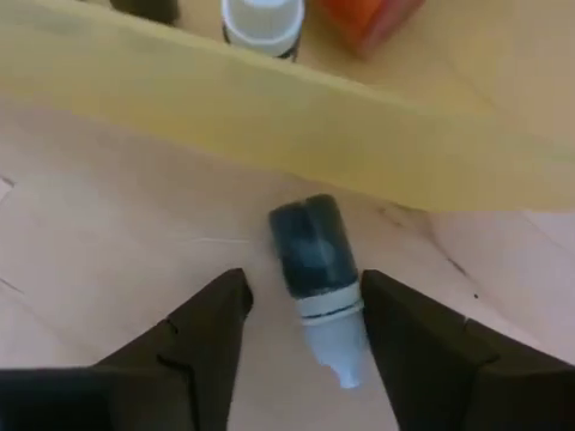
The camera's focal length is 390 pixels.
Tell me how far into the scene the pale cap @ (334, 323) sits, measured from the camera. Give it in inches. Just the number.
3.7
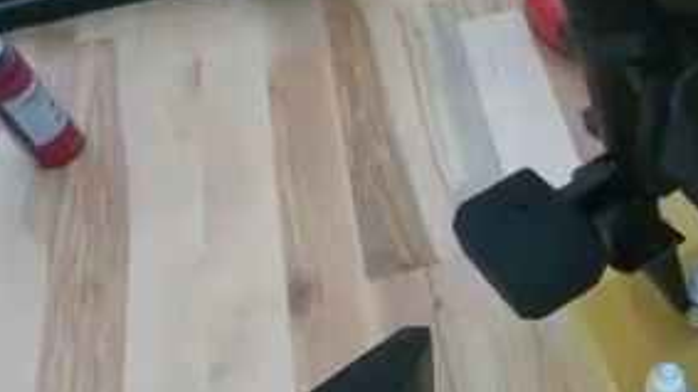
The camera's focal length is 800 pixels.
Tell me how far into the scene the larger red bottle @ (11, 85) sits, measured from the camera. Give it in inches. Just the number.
19.5
